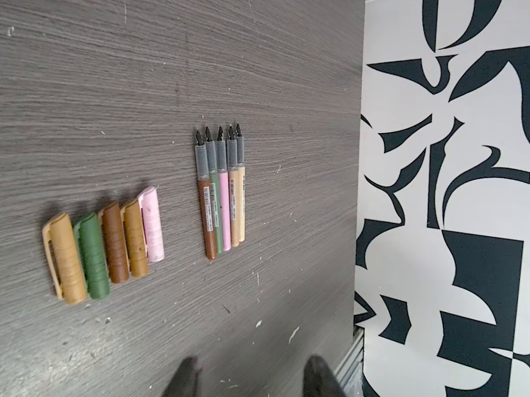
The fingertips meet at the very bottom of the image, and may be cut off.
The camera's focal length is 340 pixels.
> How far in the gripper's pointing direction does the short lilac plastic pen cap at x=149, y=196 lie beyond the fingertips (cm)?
18.0cm or so.
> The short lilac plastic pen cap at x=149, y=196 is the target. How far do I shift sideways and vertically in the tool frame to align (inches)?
The gripper should go 3.1in left and 1.6in down.
